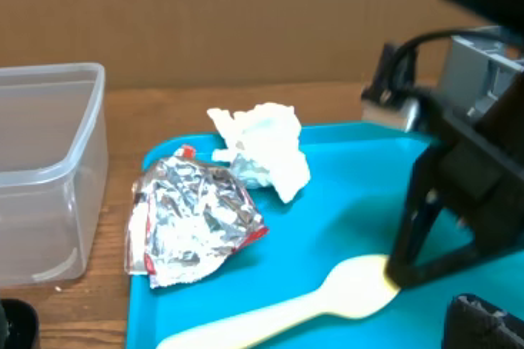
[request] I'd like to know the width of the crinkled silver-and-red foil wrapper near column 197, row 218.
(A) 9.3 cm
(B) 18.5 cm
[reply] (A) 9.3 cm
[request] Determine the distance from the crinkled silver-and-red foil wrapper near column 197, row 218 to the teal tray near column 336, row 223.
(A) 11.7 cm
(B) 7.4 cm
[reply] (A) 11.7 cm
